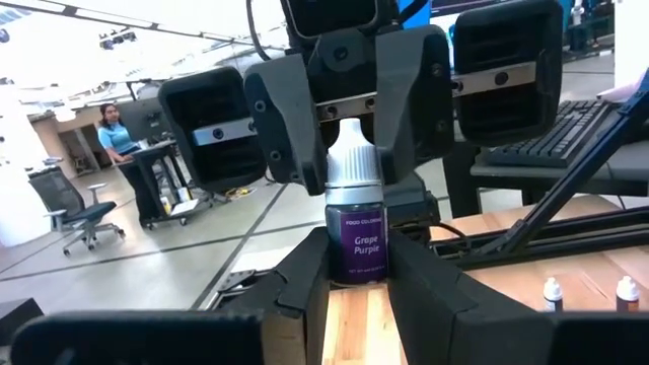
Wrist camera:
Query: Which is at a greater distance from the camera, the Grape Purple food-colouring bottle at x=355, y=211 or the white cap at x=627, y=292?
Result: white cap
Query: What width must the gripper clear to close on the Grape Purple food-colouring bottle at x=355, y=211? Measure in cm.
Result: 1.6
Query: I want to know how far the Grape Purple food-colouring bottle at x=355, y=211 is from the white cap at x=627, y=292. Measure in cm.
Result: 44.6
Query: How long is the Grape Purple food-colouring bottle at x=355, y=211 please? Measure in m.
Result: 0.052
